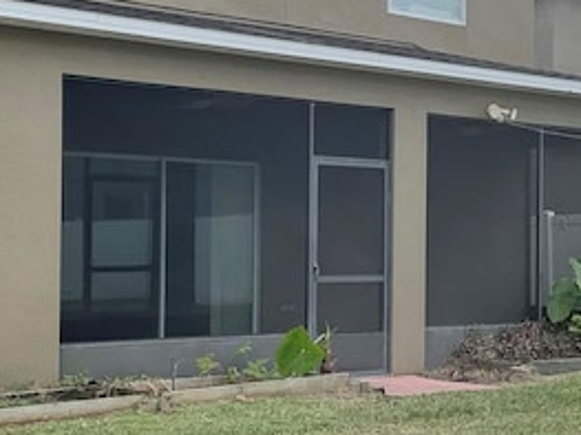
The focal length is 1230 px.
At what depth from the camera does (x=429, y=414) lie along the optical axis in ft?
31.0

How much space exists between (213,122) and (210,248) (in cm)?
141

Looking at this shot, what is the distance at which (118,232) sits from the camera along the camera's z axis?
43.0 feet

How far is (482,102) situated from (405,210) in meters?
1.61

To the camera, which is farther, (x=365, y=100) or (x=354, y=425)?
(x=365, y=100)

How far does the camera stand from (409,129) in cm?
1246

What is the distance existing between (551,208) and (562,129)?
103 centimetres

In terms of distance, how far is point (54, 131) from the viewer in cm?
996

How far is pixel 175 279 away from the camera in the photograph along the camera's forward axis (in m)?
13.3

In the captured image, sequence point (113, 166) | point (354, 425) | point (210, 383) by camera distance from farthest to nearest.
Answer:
point (113, 166) > point (210, 383) > point (354, 425)

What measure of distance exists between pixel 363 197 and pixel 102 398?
3.99 meters

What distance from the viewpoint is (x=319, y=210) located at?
12.5 meters

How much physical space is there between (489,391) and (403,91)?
3316 millimetres

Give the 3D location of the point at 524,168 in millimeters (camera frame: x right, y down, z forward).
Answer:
(2833, -587, 14855)

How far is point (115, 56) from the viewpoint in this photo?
10.3 meters

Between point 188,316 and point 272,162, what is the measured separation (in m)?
1.99

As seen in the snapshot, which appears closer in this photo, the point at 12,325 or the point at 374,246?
the point at 12,325

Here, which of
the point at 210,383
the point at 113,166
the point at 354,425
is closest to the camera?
the point at 354,425

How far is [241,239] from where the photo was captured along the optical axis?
13.6m

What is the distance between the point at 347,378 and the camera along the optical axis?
1125cm

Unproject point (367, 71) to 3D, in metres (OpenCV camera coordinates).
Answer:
(0.76, -1.43, 12.01)

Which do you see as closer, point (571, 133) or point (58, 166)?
point (58, 166)

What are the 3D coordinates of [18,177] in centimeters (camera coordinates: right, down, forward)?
(-213, -32, 974)
